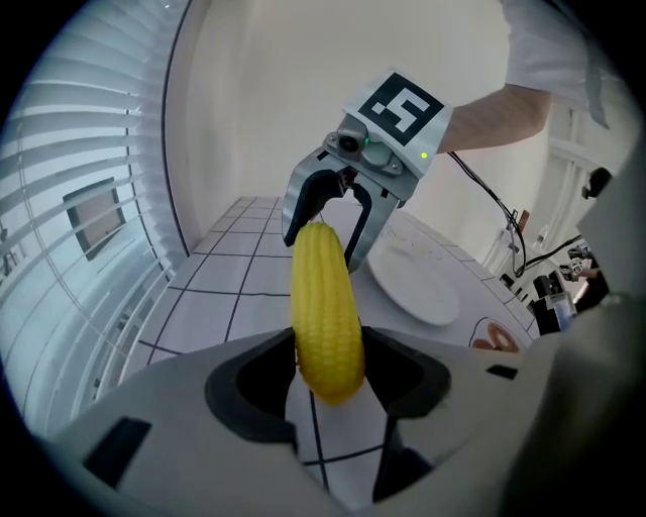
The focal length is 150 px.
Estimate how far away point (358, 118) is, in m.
0.100
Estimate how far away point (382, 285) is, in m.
0.171
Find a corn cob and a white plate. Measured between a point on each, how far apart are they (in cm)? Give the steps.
Corn cob: pixel (326, 325), depth ≈ 8.4 cm
White plate: pixel (400, 265), depth ≈ 22.7 cm
Difference in the image plane ≈ 12.1 cm
Depth difference = 22.7 − 8.4 = 14.3 cm
Distance = √(difference in the image plane² + depth difference²) = √(12.1² + 14.3²) = 18.7 cm
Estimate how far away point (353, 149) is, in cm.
11.9
